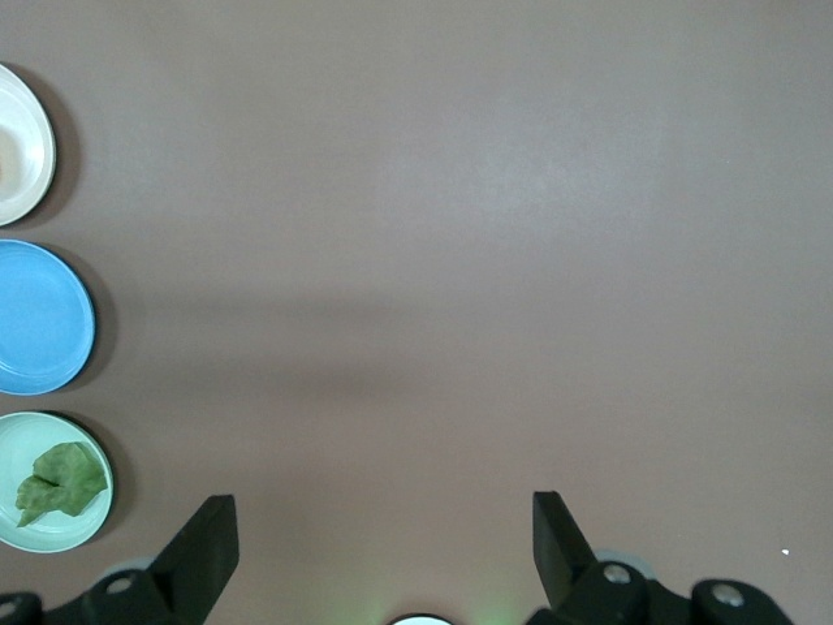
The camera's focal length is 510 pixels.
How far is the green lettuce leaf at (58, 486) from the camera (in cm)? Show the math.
Real span ≈ 8.4 cm
Edges: (51, 449), (64, 512)
Apparent span = √((64 - 51)² + (512 - 449)²) = 64 px
Distance from the camera = focal length × real span / apparent span = 510 × 8.4 / 64 = 66.9 cm
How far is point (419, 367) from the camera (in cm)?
64.1
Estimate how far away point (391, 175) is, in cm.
60.2
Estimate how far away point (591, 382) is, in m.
0.635
